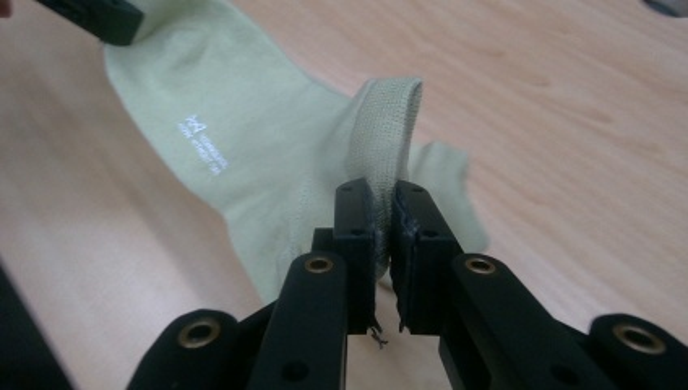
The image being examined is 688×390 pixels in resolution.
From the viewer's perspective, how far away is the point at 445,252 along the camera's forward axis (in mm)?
76

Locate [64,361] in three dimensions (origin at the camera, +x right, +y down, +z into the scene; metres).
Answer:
(-0.143, 0.086, 0.180)

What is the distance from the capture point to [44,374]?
175 mm

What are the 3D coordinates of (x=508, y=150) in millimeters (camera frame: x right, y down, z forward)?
(114, -30, 242)

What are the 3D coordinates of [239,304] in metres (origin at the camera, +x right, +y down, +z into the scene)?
(-0.057, 0.060, 0.193)

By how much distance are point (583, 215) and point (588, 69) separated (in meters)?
0.132

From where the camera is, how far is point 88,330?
0.187m

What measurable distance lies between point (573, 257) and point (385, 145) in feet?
0.566

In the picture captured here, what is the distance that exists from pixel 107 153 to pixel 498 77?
28.8 centimetres

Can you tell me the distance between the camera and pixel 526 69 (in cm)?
27.6

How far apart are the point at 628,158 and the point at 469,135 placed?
0.110m

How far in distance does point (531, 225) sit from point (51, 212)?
29.7 cm

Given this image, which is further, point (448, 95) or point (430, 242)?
point (448, 95)

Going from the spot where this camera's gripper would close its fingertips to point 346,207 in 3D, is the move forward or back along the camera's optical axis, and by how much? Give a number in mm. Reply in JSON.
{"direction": "back", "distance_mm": 23}

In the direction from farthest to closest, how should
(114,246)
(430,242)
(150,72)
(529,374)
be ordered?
(114,246) > (150,72) > (430,242) > (529,374)

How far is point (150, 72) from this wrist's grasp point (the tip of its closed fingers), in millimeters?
143

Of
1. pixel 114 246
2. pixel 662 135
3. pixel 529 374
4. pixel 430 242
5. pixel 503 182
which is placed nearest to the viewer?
pixel 529 374

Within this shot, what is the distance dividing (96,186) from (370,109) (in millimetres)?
204

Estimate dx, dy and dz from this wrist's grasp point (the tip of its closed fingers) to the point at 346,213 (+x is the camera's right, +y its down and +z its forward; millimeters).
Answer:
(-8, -2, -26)

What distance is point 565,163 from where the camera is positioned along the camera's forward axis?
239 millimetres

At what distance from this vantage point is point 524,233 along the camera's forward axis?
0.215 metres

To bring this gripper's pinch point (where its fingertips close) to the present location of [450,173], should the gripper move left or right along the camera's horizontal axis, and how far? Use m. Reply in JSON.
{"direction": "right", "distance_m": 0.062}

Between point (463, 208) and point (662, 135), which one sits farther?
point (662, 135)

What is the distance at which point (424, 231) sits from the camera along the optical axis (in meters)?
0.077

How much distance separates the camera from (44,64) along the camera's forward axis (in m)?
0.271

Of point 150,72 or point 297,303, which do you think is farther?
point 150,72

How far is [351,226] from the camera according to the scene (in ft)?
0.264
